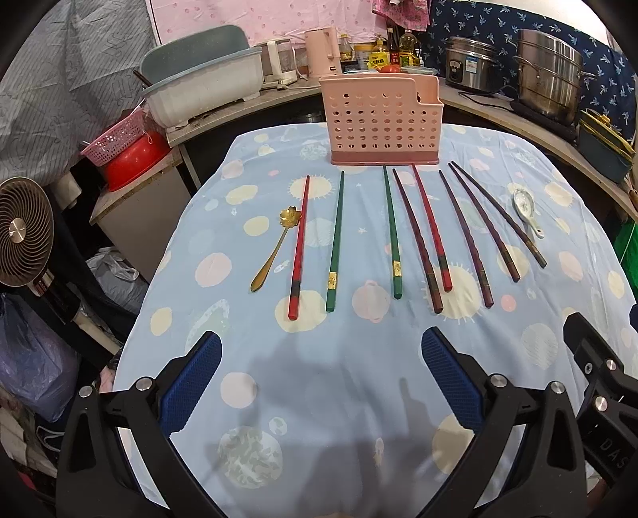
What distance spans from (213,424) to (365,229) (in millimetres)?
251

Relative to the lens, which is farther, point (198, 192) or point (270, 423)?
point (198, 192)

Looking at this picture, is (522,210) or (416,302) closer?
(416,302)

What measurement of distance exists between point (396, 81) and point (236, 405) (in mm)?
414

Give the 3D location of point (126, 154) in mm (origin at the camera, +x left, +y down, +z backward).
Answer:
(643, -348, -571)

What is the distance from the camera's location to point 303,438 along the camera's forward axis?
5.55 inches

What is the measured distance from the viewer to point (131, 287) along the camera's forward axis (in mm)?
700

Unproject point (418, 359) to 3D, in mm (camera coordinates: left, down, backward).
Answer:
(-78, 80, -172)

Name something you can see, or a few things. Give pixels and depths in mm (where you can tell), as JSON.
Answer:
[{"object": "pink kettle", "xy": [324, 52], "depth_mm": 772}, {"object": "pink perforated utensil holder", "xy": [382, 122], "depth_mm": 320}, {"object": "light blue spotted cloth", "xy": [339, 379], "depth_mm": 171}, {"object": "white ceramic spoon", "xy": [526, 211], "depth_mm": 256}, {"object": "dish tub", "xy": [199, 96], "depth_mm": 565}, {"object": "fan", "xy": [24, 235]}]

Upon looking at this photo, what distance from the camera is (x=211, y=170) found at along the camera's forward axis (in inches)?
27.67

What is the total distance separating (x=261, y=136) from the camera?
0.512 metres

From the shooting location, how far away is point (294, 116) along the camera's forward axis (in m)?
0.857

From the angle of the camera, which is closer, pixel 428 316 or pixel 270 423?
pixel 270 423

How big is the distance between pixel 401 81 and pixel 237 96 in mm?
618

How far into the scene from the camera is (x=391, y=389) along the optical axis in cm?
15.9

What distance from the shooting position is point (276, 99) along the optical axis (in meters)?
0.619

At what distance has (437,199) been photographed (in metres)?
0.298

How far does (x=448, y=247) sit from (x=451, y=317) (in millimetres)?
86
